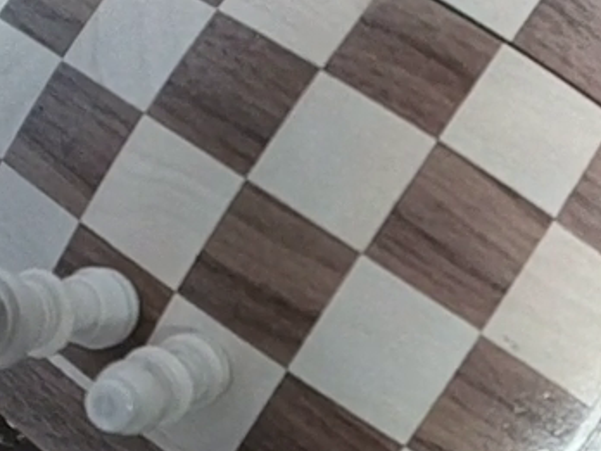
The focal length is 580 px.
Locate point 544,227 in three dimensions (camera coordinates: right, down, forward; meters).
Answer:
(0.052, 0.000, 0.117)

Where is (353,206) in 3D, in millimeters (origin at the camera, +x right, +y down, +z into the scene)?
(11, -4, 124)

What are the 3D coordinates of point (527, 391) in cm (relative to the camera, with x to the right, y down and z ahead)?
(4.8, 3.5, 11.4)

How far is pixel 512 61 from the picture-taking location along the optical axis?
4.80 inches

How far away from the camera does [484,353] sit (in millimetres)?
117

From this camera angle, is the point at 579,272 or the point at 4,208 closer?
the point at 579,272

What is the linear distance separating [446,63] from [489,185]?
0.029 meters

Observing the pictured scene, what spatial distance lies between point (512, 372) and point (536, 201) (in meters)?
0.037

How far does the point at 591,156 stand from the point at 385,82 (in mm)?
49

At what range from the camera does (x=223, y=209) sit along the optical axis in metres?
0.129

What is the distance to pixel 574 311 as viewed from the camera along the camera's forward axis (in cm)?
11.4

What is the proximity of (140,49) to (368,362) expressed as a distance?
0.301 ft

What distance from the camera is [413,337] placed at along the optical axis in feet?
0.392

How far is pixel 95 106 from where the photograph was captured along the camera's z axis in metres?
0.137

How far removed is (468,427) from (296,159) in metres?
0.069

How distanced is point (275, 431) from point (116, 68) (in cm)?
9.4

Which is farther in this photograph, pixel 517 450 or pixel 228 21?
pixel 228 21

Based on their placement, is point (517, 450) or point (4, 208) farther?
point (4, 208)

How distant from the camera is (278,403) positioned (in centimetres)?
12.3

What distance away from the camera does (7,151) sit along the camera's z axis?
0.141 meters

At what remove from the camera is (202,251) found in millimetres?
129
